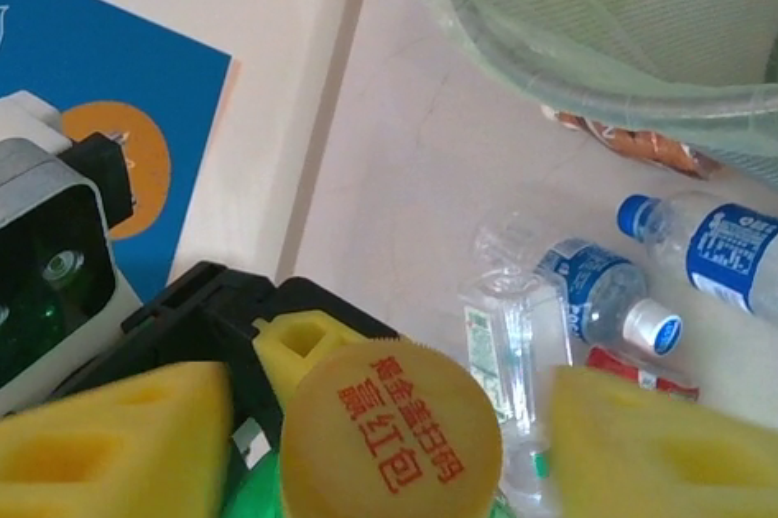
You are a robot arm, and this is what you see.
Which direction should the blue cap near [635, 209] be nudged, left or right, to bring it sideways toward the yellow cap near [390, 448] in the picture?
1: right 2: left
2

From the viewpoint of someone looking back toward the camera, is the yellow cap near [390, 448] left of the blue cap near [635, 209]?
1: yes 2: no
2

If a depth image from this camera shows near things brighter, would the yellow cap near [390, 448] appear brighter than the blue cap near [635, 209]?
1: yes 2: no
1

